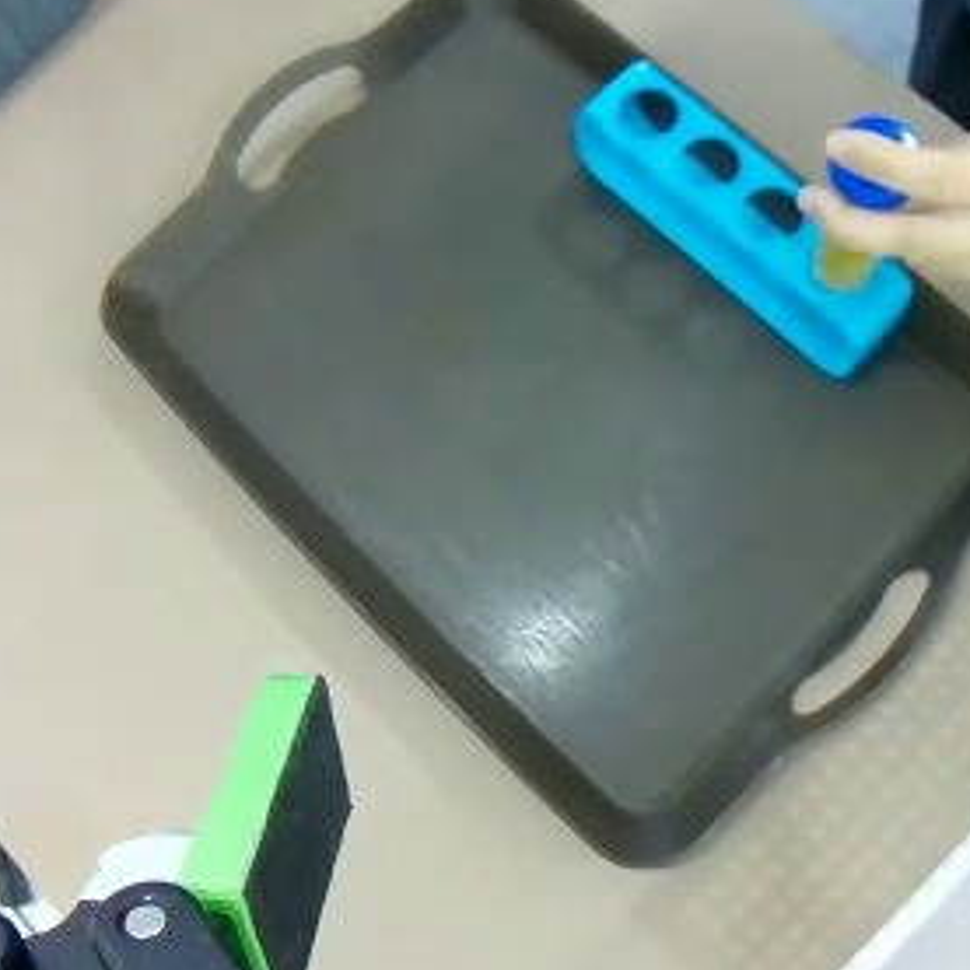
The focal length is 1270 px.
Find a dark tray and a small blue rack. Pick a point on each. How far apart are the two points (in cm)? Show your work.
Dark tray: at (544, 449), depth: about 58.5 cm
Small blue rack: at (653, 141), depth: about 57.3 cm
Offset in the image plane: about 14.9 cm
Depth offset = 58.5 - 57.3 = 1.2 cm
Total distance = sqrt(offset in the image plane^2 + depth offset^2) = sqrt(14.9^2 + 1.2^2) = 14.9 cm
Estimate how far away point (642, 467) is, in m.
0.581
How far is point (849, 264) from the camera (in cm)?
51.6
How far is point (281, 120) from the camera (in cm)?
65.2
